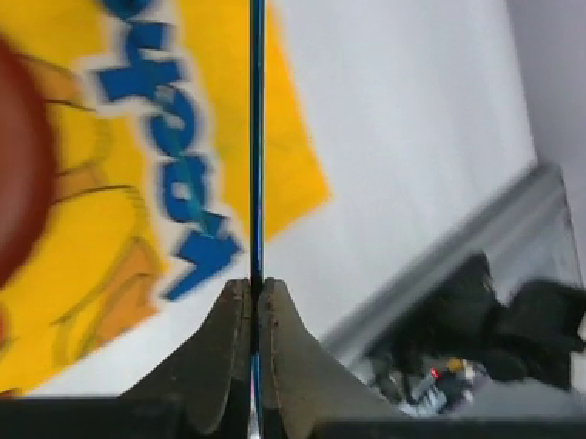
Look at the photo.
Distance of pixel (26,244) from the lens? 0.325 m
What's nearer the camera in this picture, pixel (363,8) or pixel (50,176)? pixel (50,176)
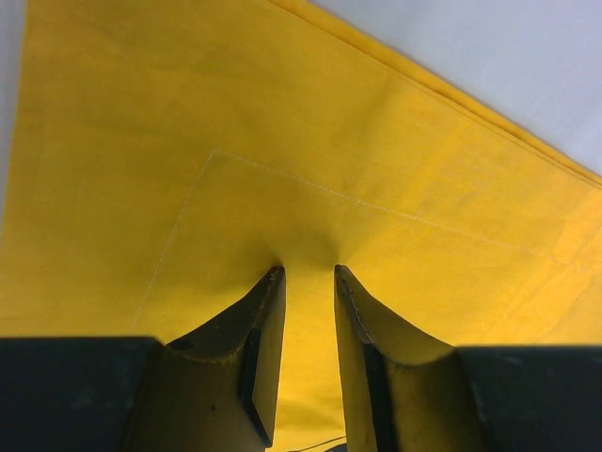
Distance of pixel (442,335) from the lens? 0.204 m
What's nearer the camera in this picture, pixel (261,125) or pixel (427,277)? pixel (261,125)
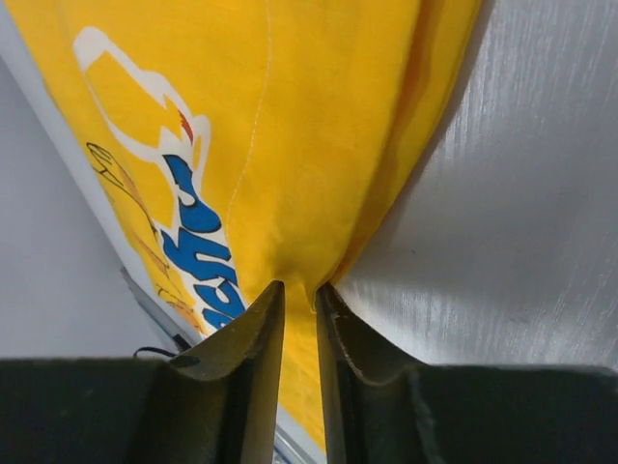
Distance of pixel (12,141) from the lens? 0.513 m
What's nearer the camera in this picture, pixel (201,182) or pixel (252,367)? pixel (252,367)
